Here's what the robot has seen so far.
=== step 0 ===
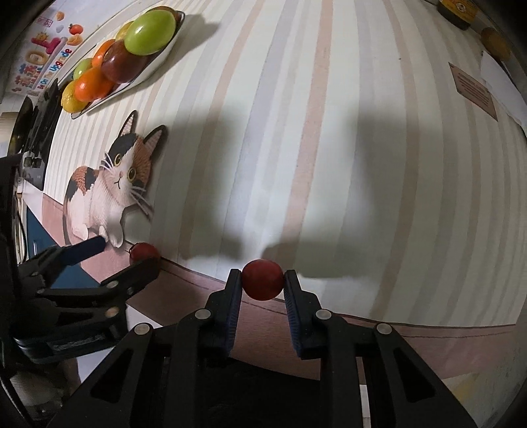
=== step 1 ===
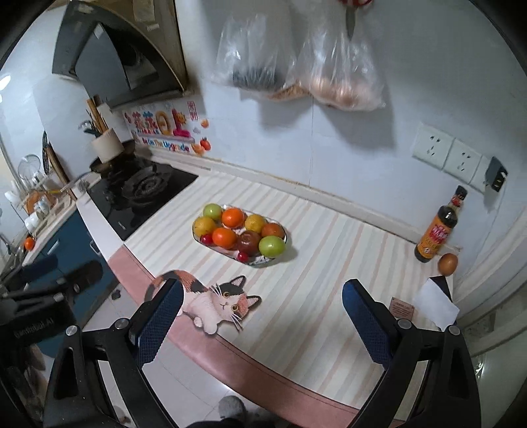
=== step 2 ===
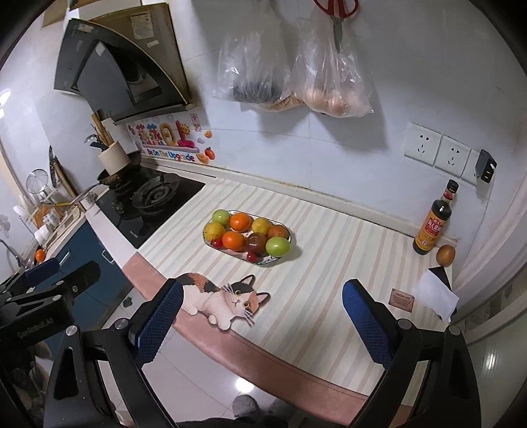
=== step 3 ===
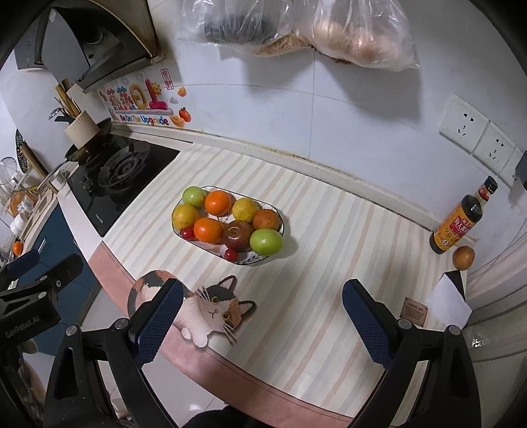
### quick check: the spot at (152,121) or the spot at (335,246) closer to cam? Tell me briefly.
The spot at (335,246) is nearer the lens.

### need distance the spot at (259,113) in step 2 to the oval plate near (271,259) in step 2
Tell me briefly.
They're about 43.0 cm apart.

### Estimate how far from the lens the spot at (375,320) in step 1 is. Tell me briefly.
The camera is 7.4 cm from the spot at (375,320) in step 1.

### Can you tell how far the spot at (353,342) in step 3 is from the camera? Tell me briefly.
Looks like 31.1 cm.

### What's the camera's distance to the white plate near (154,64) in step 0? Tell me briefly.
The white plate near (154,64) in step 0 sits about 15.0 cm away.

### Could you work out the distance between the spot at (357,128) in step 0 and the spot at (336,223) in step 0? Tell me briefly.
Close to 7.5 cm.

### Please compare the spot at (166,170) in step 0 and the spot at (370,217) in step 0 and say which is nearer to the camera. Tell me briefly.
That's the spot at (370,217) in step 0.

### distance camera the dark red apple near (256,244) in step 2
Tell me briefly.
Approximately 52.1 cm.

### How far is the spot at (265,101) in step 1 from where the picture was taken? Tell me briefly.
Looks like 49.3 cm.

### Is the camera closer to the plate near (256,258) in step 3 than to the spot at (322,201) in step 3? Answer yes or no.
yes

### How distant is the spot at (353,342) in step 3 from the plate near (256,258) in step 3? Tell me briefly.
25.9 cm or so.

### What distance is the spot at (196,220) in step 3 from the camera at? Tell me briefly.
Looks like 44.4 cm.

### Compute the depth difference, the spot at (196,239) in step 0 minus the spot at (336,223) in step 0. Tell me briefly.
The spot at (196,239) in step 0 is farther by 2.7 cm.

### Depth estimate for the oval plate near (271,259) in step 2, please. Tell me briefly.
It's about 53.3 cm away.

